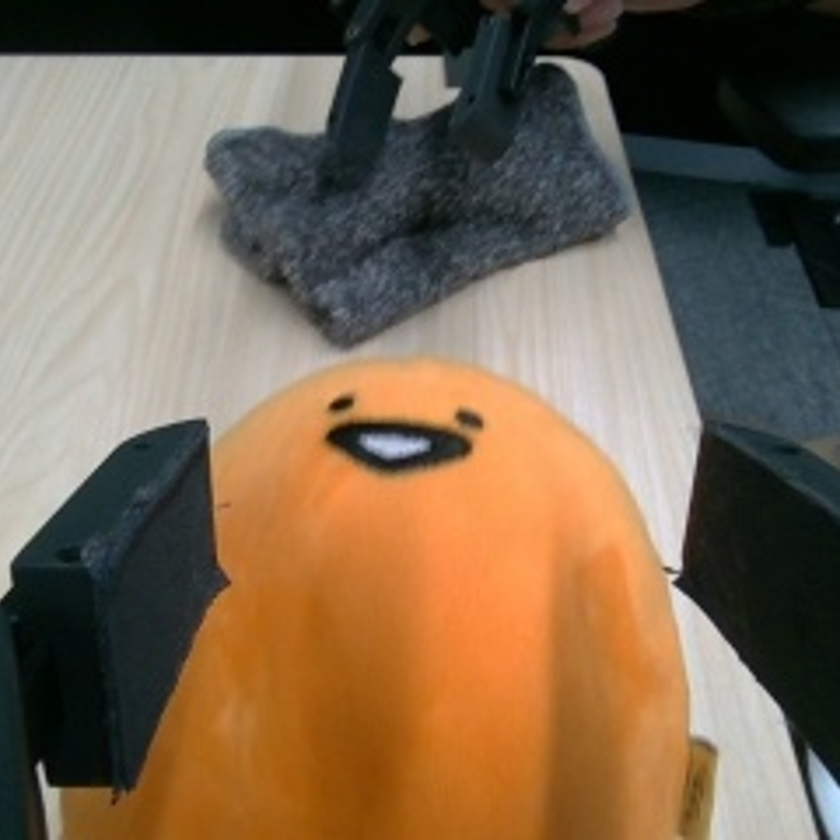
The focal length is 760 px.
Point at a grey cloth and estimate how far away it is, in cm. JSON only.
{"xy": [372, 250], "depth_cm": 31.5}
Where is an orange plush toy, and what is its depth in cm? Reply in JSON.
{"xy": [432, 691], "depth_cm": 11.8}
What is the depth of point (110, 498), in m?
0.079
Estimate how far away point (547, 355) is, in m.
0.306
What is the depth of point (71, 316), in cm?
32.6
